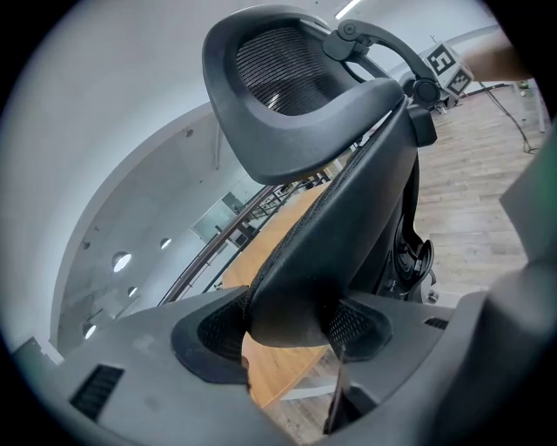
The distance from the camera to point 179,118 comes out to 95.3 centimeters.
